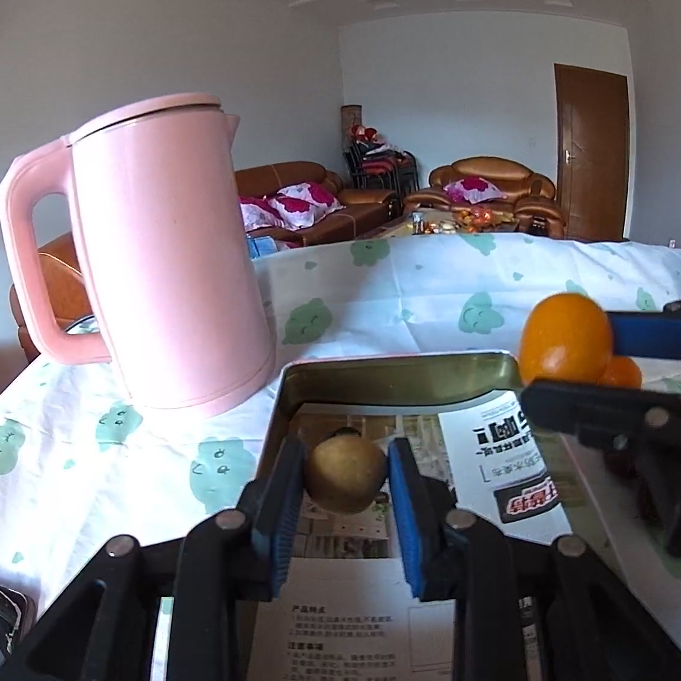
What's the as-the-crow-flies distance from the small brownish fruit near column 346, row 473 to the leaflets near column 508, row 457? Roughly is fine. Write numbers in words. Fourteen centimetres.
What's the distance from my viewpoint to the small brownish fruit? Roughly is fine. Write numbers in words. Ten centimetres.
How far is the leaflets from me, looking through this camera? Roughly is fine. Write numbers in words. Twenty centimetres.
